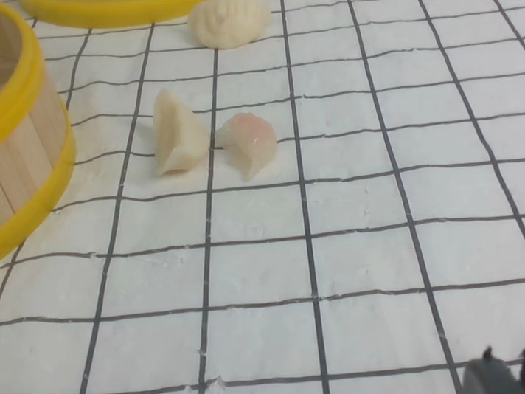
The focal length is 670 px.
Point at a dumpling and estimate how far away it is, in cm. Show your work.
Location: (230, 19)
Endpoints: (193, 33), (268, 8)
Span in the image = sqrt((268 - 193)**2 + (33 - 8)**2) = 79 px
Physical span ~ 6.0 cm
Depth = focal length * physical span / span in the image = 670 * 6.0 / 79 = 50.9 cm
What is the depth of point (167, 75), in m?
0.447
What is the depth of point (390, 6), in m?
0.477
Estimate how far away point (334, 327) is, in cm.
28.0
